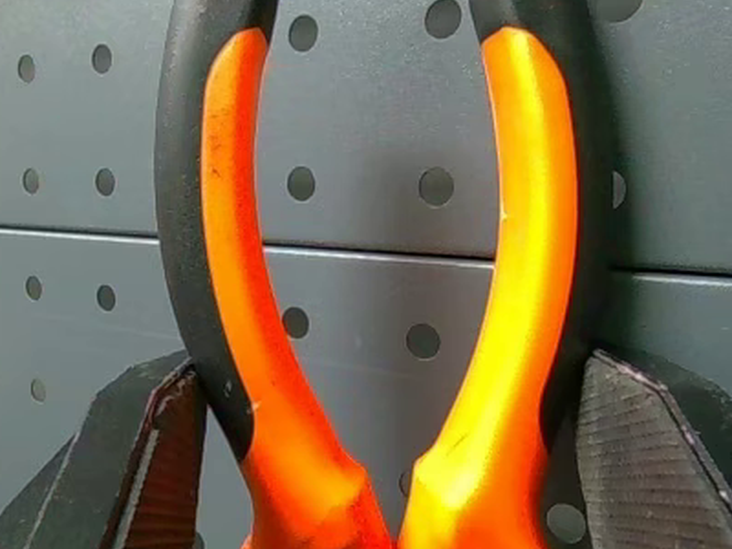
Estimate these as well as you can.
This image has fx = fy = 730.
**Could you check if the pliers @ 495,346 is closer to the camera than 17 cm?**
yep

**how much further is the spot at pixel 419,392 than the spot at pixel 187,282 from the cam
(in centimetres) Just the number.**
4.0

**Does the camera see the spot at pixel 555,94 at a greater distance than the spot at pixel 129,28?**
nope

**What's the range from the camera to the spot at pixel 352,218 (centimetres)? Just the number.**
12.8

